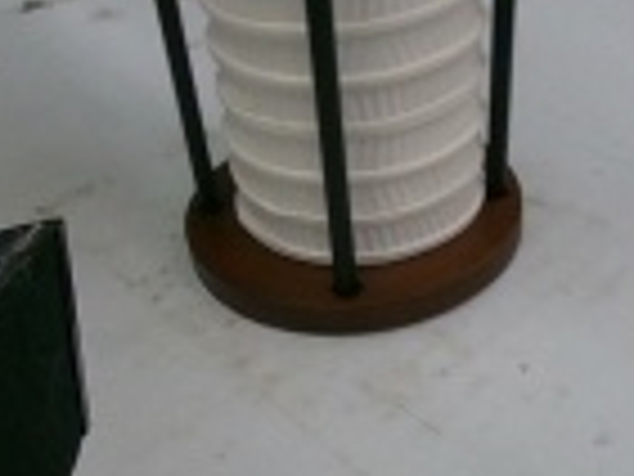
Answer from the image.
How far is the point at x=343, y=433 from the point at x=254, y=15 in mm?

107 millimetres

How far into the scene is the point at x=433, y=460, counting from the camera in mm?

236 millimetres

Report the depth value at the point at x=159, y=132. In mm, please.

386 millimetres

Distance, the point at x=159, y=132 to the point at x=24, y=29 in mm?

140 millimetres

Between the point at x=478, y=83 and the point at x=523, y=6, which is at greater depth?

the point at x=523, y=6

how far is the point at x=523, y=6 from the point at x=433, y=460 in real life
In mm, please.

275 millimetres

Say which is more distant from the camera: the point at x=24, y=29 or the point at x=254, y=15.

the point at x=24, y=29

